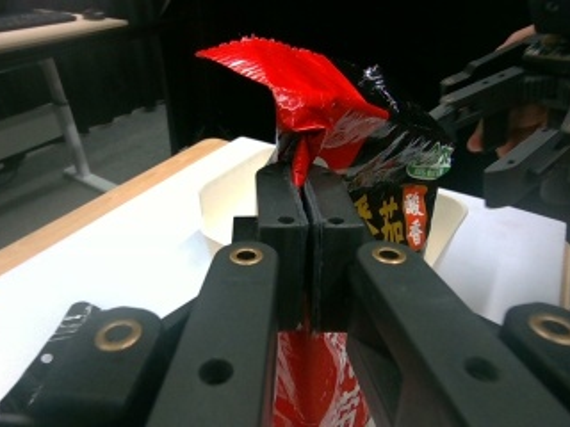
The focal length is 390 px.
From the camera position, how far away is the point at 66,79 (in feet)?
6.941

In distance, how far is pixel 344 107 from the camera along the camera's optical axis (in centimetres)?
10.4

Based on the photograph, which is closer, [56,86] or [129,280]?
[129,280]

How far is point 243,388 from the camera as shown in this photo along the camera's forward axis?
0.048m

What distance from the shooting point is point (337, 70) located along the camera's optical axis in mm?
129

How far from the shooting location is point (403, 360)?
6.0 centimetres

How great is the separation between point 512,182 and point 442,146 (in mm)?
65

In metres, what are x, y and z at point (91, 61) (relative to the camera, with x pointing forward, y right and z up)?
(2.190, -1.124, 0.885)

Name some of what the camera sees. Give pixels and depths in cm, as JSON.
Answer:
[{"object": "bag", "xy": [328, 98], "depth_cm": 10.2}]

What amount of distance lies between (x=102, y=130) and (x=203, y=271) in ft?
7.583

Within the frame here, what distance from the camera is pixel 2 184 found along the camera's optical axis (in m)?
1.869

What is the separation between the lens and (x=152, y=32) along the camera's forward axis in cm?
130.9

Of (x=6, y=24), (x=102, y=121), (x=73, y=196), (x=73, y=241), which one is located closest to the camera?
(x=73, y=241)

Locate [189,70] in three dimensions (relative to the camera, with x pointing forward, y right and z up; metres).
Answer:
(1.509, -0.377, 0.566)

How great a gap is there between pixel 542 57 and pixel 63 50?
123.3cm

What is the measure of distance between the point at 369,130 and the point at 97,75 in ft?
8.360

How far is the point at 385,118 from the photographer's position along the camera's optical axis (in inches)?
4.62

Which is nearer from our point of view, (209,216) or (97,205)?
(209,216)
